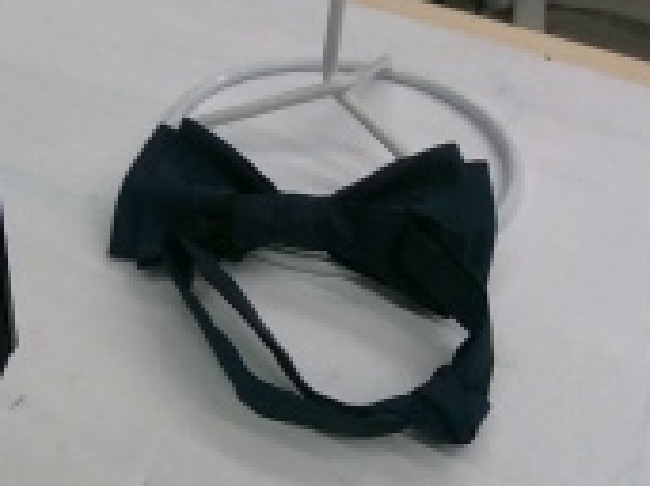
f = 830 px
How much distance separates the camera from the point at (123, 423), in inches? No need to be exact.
8
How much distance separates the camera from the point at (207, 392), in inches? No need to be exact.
9
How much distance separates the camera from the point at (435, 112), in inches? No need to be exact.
14
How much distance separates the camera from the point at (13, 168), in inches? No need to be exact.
11
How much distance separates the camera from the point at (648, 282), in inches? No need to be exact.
11
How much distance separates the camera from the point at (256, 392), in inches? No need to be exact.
9
